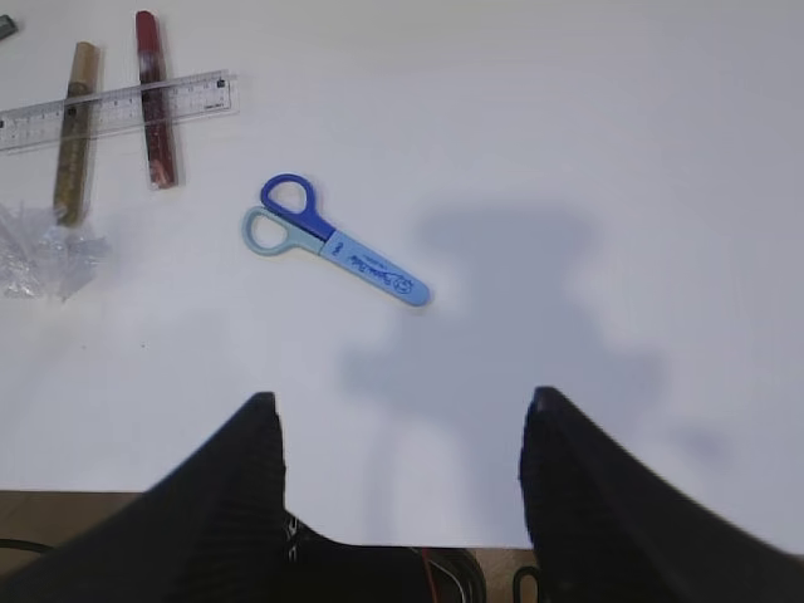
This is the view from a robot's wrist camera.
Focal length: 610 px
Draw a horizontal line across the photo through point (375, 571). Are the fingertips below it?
no
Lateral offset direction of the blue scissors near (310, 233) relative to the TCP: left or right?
left
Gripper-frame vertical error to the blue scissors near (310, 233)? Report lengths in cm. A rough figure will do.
5 cm down
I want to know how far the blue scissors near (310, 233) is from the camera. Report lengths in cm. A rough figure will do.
approx. 37 cm
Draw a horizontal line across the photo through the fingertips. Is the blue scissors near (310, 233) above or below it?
above
